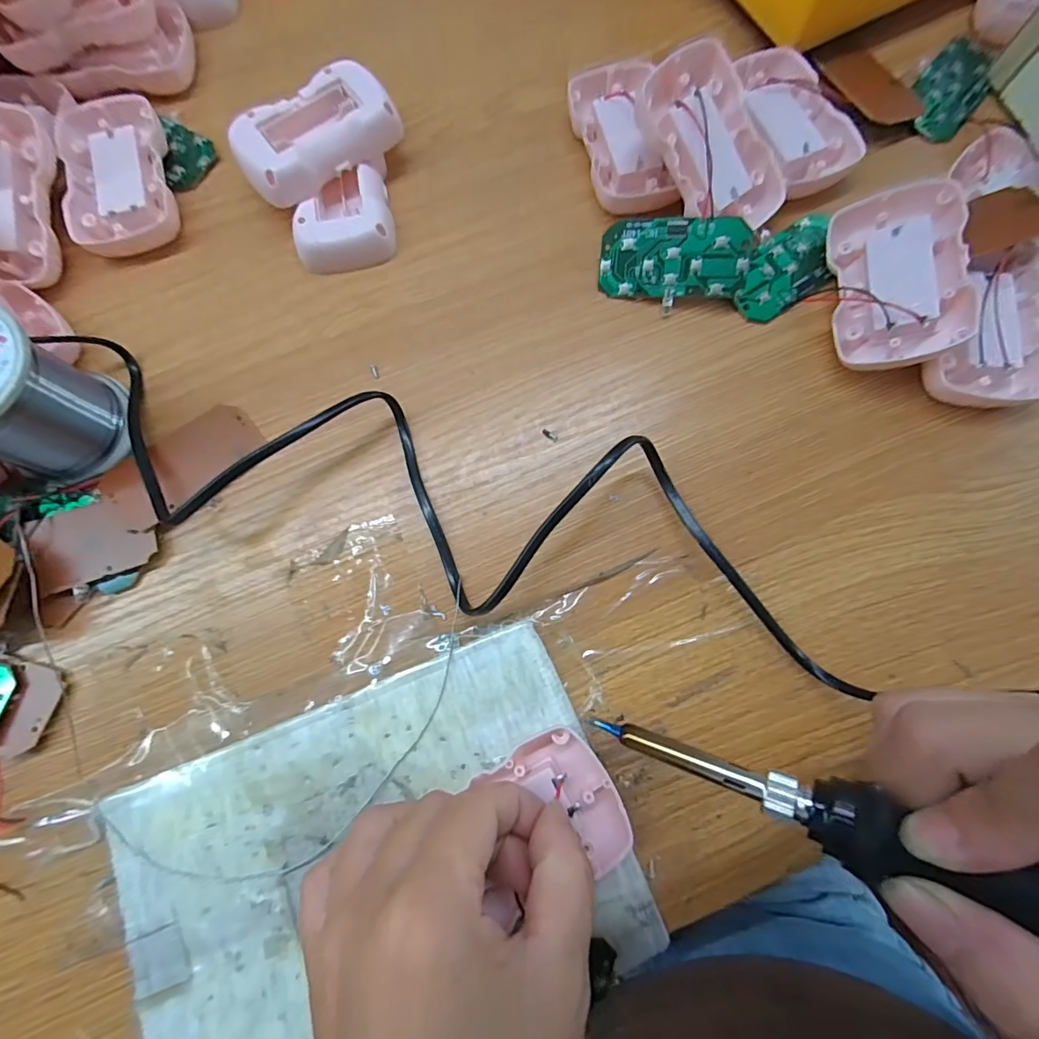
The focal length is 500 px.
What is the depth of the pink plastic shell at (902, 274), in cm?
24.7
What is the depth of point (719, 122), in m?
0.249
